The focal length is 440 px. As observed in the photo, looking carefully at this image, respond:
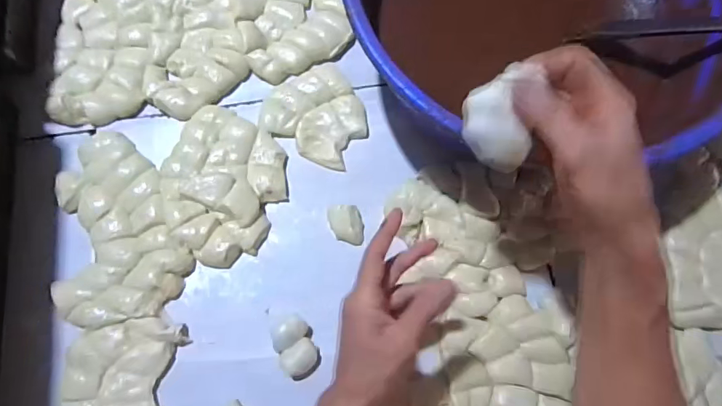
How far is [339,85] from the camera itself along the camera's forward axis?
55.1 centimetres

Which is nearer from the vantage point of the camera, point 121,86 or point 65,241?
point 65,241

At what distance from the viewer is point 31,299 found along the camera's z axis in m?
0.491

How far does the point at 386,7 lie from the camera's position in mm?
722

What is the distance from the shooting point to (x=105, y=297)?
0.447 metres

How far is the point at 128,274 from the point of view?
1.515 feet

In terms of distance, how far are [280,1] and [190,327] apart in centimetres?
41.1

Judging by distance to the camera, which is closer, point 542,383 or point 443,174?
point 542,383

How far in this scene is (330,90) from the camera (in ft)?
1.796

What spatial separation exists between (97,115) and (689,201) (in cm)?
70.6

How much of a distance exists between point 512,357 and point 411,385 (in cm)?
11.0

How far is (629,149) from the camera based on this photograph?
0.286m

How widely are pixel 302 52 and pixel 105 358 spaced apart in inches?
16.02

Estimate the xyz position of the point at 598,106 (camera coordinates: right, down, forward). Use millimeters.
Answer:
(149, -60, 286)

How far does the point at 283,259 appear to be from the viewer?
502 mm

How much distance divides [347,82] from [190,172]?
216 millimetres

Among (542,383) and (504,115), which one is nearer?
(504,115)

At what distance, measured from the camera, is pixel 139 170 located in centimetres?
50.1

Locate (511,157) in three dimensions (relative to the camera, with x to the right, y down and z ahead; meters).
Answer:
(0.107, -0.032, 0.323)

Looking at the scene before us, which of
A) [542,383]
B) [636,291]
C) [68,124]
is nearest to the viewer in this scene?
[636,291]

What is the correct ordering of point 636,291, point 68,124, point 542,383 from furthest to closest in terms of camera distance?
point 68,124, point 542,383, point 636,291

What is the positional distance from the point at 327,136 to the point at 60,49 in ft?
1.106

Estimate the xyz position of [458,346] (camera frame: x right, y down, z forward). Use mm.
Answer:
(102, 152, 464)
